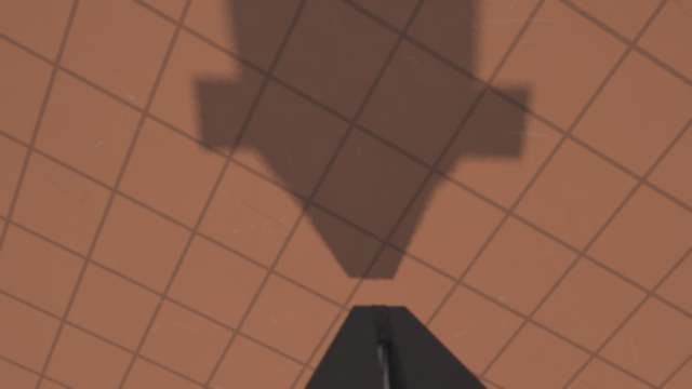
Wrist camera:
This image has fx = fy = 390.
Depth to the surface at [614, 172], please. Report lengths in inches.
5.3in
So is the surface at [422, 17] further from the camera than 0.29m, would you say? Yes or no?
No
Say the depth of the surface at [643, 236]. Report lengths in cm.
14.0cm
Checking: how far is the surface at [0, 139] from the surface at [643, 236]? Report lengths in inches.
9.1in
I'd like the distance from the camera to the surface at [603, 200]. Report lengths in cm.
13.6cm
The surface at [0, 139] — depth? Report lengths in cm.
13.9cm
